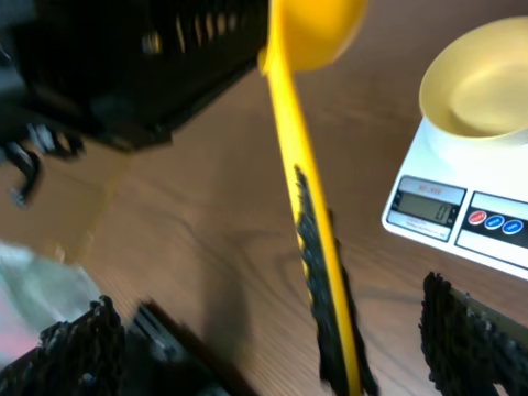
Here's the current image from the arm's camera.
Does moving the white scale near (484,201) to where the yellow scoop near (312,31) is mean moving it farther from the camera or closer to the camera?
closer
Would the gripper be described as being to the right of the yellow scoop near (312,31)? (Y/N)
N
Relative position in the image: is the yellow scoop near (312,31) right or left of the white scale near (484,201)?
left
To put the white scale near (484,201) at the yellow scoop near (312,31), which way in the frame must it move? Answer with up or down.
up
